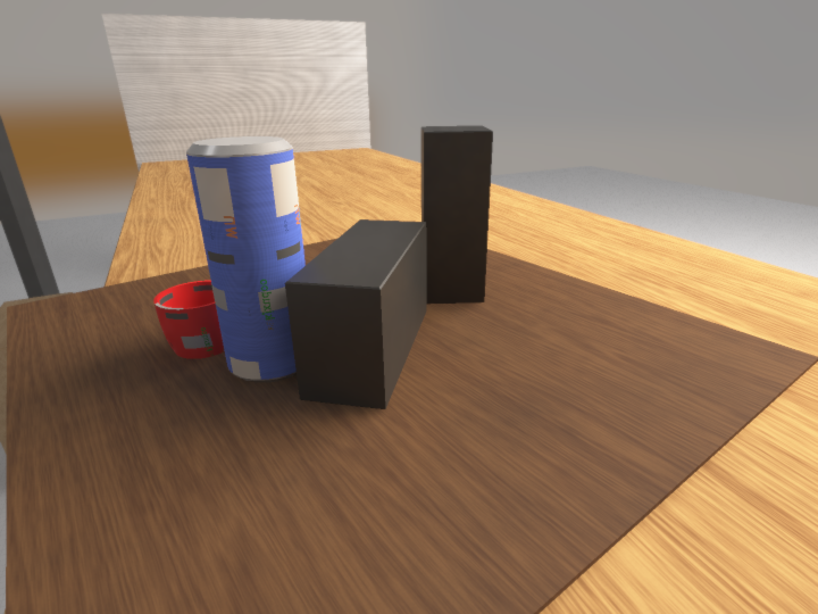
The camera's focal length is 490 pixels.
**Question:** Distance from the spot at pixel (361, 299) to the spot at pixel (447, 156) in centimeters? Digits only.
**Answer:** 15.4

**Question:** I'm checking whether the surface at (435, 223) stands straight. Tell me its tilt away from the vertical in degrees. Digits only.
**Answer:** 0

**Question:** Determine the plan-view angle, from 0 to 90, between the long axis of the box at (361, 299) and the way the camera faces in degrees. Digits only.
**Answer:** 12

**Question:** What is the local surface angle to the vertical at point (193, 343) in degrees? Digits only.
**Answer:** 11

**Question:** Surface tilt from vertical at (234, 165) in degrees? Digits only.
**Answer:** 0

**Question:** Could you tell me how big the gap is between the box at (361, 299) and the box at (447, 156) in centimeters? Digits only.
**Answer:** 1.5

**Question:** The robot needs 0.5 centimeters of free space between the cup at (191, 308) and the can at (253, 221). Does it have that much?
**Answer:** Yes.

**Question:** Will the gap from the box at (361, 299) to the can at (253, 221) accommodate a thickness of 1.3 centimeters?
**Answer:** No.

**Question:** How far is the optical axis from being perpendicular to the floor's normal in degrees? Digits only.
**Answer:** 24

